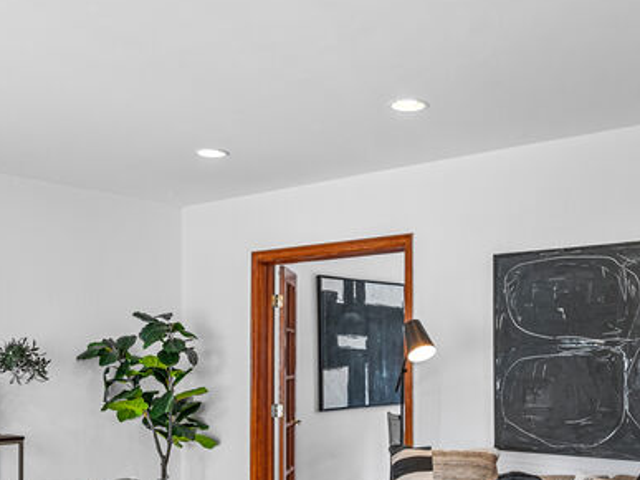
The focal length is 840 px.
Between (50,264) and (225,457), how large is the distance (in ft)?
5.66

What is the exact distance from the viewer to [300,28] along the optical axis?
3060mm

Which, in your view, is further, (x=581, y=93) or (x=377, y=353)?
(x=377, y=353)

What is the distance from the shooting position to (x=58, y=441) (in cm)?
547

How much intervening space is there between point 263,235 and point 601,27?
3212 millimetres

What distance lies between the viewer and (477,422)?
14.6ft

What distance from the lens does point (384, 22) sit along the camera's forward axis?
298cm

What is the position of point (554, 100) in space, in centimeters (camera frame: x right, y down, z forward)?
(104, -60, 372)

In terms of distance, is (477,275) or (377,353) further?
(377,353)

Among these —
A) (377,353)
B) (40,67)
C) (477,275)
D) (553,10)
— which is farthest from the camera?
(377,353)

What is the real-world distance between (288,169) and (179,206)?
1.48 m

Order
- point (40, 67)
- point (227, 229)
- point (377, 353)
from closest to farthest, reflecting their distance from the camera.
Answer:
point (40, 67), point (227, 229), point (377, 353)

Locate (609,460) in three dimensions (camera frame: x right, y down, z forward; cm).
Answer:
(142, 108, 389)

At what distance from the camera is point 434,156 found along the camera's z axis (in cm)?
476

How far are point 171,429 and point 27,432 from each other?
2.87ft

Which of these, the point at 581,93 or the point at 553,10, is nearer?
the point at 553,10

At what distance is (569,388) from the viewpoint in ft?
13.3

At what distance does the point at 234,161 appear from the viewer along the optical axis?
495 cm

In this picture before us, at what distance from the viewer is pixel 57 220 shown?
18.6 ft

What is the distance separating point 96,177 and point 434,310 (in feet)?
7.54

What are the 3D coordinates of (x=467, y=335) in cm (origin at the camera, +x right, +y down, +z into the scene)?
(82, 53, 456)

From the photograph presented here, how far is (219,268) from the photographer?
606 centimetres

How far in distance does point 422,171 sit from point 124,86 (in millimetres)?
1857
